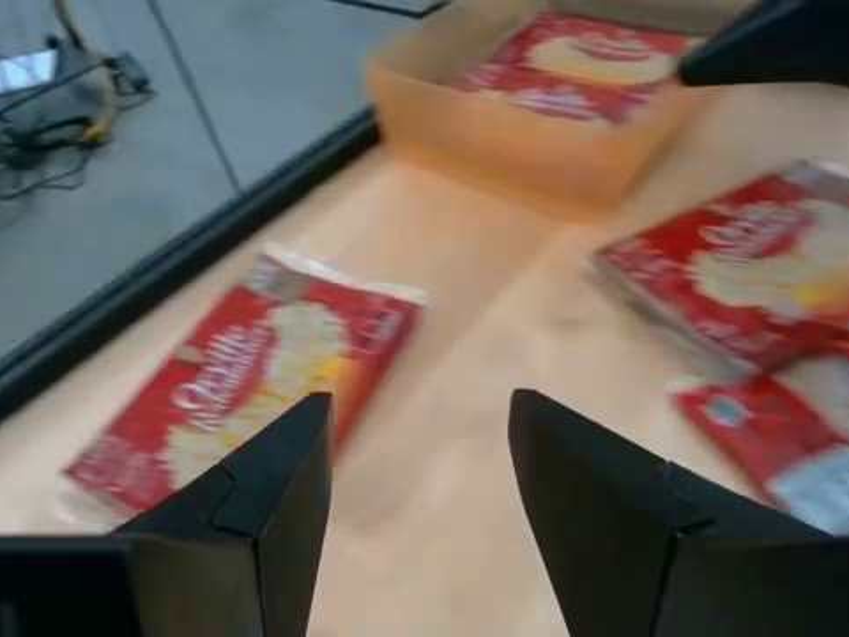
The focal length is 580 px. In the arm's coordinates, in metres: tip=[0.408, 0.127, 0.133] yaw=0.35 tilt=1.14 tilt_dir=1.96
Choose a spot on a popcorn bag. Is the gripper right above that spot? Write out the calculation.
Popcorn bag: at (793, 255)
Spot straight below the gripper: below the picture
Error right in the picture: about 0.196 m
Error up in the picture: about 0.167 m
Picture right, in the arm's axes = (cos(yaw), sin(yaw)) = (cos(0.35), sin(0.35)) = (0.939, 0.343)
Picture up, in the arm's axes = (-sin(yaw), cos(yaw)) = (-0.343, 0.939)
Move = error right * picture right + error up * picture up = 0.196 * (0.939, 0.343) + 0.167 * (-0.343, 0.939) = (0.127, 0.224) m
Target = tip + move = (0.408, 0.127) + (0.127, 0.224) = (0.535, 0.351) m
Length of the move = sqrt(0.127^2 + 0.224^2) = 0.257 m
Lined up (within 0.02 m)? 0.257 >= 0.02, so no
